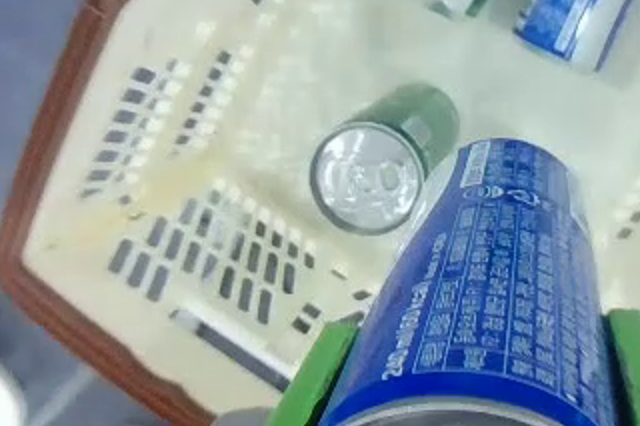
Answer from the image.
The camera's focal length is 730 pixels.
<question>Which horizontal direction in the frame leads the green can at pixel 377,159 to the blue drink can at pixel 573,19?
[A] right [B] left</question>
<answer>[A] right</answer>
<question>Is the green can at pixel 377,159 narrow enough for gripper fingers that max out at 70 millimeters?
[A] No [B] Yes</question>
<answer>[B] Yes</answer>
